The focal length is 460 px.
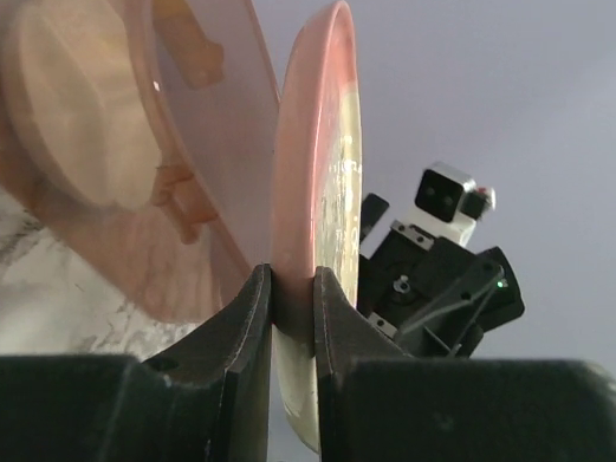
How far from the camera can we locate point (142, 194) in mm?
442

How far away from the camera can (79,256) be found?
41.9 centimetres

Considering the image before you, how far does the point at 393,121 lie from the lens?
0.659 m

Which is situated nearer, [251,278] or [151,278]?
[251,278]

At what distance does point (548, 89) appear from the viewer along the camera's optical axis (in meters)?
0.613

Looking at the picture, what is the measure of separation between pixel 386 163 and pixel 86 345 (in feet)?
1.500

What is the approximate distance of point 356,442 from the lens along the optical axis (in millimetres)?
32

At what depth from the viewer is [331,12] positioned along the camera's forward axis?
160 mm

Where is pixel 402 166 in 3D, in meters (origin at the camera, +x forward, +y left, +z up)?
(0.678, -0.139, 0.096)

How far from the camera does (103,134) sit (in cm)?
38.4

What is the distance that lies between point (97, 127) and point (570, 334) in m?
0.735

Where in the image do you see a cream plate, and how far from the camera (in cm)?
(65,95), 34.0 cm

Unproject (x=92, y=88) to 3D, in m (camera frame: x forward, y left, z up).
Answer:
(0.380, 0.178, 0.118)

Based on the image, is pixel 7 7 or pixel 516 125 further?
pixel 516 125

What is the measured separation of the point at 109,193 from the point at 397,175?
0.421m

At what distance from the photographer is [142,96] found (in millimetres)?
253

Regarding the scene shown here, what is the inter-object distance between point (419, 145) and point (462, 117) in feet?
0.234

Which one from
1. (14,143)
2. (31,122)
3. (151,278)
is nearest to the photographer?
(31,122)
